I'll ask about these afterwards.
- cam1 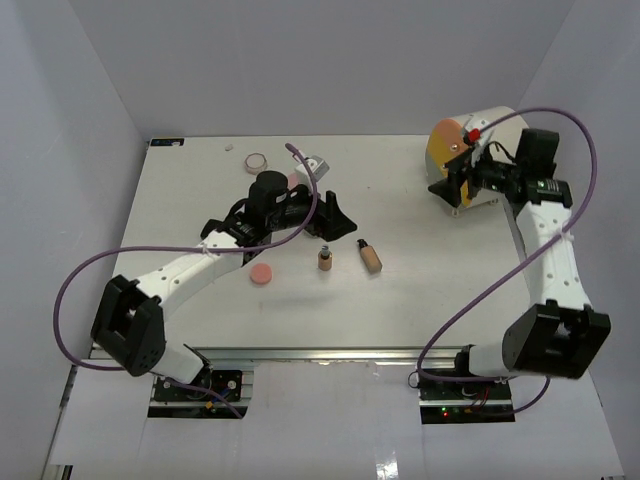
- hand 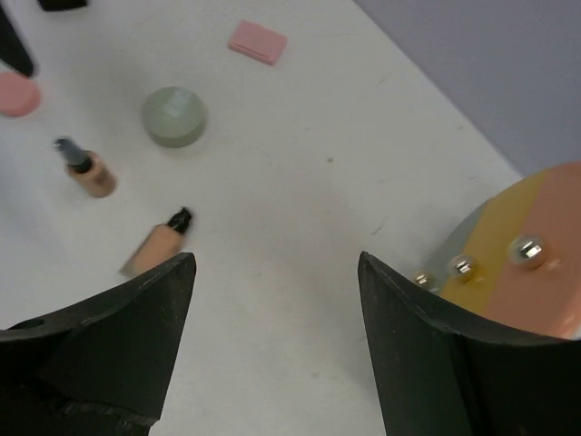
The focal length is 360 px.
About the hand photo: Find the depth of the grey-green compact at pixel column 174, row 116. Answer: It's 0.452 meters away.
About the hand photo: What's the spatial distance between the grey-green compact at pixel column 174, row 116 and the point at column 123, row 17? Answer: That's roughly 0.186 meters.
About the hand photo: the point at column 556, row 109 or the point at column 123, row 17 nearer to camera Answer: The point at column 556, row 109 is closest.
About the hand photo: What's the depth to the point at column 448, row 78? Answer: It's roughly 0.481 meters from the lens.
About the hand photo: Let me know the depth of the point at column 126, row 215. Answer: 0.420 meters from the camera.
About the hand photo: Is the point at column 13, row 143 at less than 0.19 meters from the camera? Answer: no
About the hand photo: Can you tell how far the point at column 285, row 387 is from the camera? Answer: It's 0.397 meters away.
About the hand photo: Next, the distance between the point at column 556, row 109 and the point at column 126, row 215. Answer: Just about 0.507 meters.
